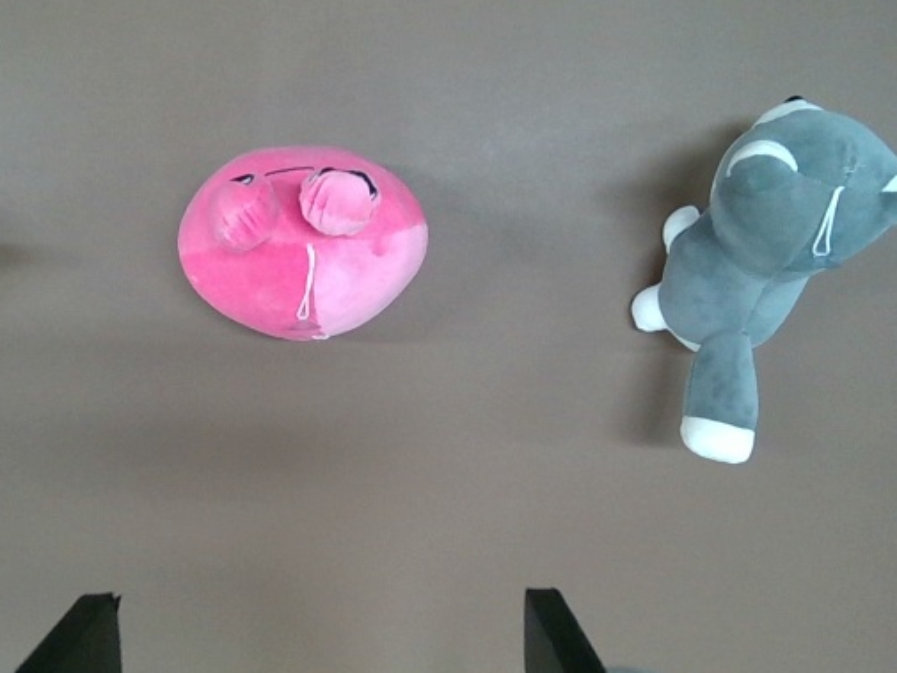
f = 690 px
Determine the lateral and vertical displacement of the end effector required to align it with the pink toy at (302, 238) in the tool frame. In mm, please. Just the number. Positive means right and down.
-30, -101
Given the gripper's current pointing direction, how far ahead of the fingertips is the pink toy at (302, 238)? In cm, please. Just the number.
31.0
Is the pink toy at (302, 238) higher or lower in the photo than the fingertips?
higher
